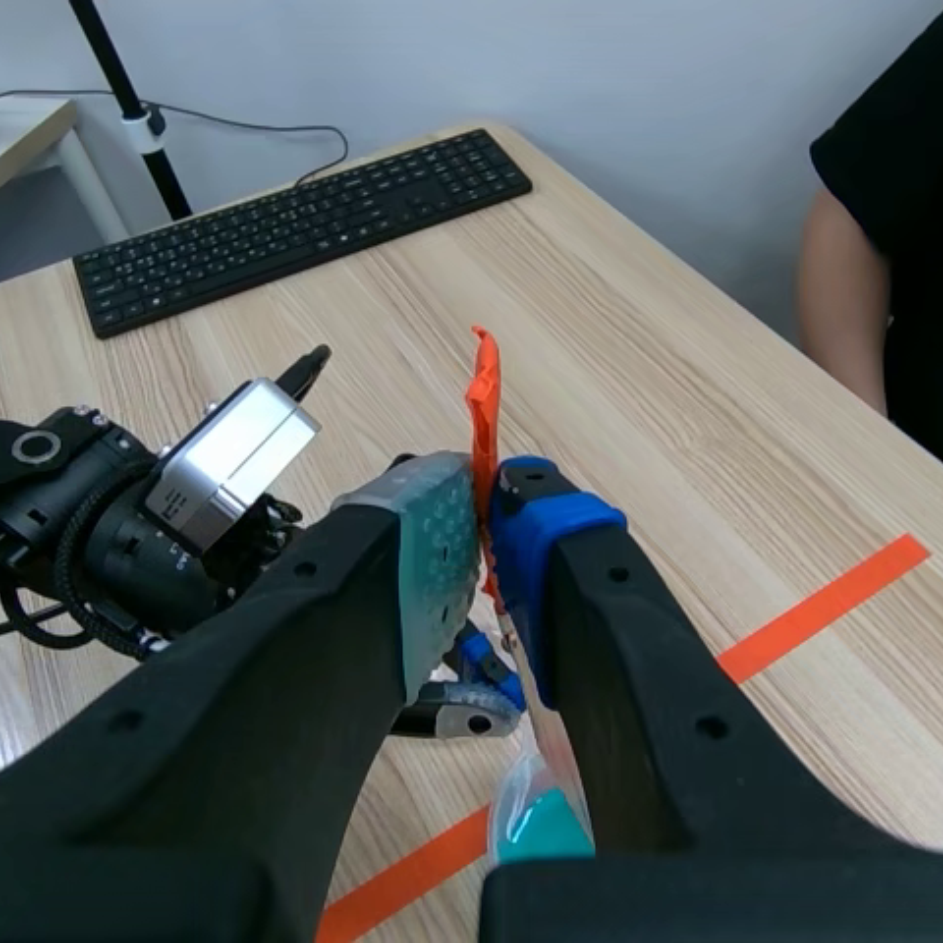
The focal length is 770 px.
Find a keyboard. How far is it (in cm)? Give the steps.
Location: (305, 217)
Opposite edges: (82, 300), (509, 158)
Span in pixels = √((509 - 82)² + (300 - 158)²) = 450 px
Real span ≈ 41.6 cm
Depth = focal length × real span / span in pixels = 770 × 41.6 / 450 = 71.2 cm
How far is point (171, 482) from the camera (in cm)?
21.6
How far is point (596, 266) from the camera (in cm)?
68.3
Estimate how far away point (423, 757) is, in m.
0.415
